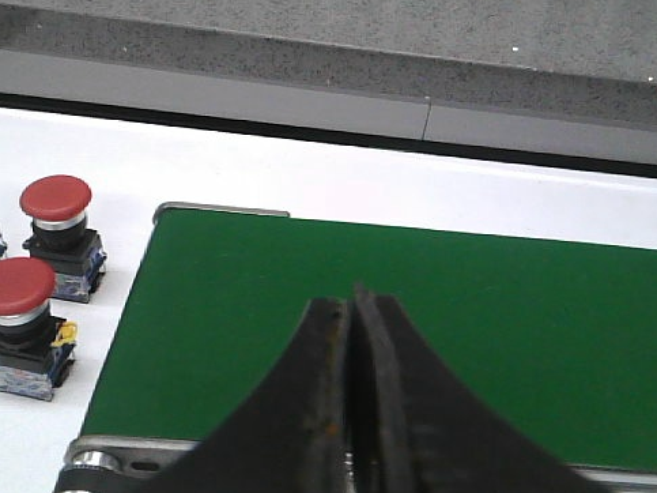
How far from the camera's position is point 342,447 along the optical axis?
8.2 cm

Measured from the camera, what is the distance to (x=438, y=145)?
0.591m

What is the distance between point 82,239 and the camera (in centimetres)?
41.2

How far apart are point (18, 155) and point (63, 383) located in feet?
0.758

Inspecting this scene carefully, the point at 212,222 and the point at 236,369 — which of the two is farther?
the point at 212,222

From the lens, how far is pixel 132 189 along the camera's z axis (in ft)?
1.695

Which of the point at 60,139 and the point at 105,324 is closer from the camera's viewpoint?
the point at 105,324

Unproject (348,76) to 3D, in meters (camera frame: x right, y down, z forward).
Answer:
(0.017, -0.140, 0.543)

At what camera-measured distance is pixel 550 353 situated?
34.2 centimetres

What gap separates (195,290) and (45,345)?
3.26 inches

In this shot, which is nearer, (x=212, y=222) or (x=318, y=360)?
(x=318, y=360)

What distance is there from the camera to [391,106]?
0.564m

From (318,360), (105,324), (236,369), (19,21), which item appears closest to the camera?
(318,360)

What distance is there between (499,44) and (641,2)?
8.63 inches

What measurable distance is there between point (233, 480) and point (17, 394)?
357mm

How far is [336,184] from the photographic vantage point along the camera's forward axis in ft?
1.790

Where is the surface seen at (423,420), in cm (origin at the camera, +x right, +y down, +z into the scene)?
(1.1, 2.0, 7.8)

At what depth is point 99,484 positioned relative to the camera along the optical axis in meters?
0.274

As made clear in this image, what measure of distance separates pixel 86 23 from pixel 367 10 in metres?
0.236

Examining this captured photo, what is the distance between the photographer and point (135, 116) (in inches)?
23.22

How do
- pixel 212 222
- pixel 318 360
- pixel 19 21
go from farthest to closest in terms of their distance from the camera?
pixel 19 21 > pixel 212 222 > pixel 318 360

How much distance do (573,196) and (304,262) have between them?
0.294 m

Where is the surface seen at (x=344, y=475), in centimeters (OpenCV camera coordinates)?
(0.2, 2.6, 7.9)
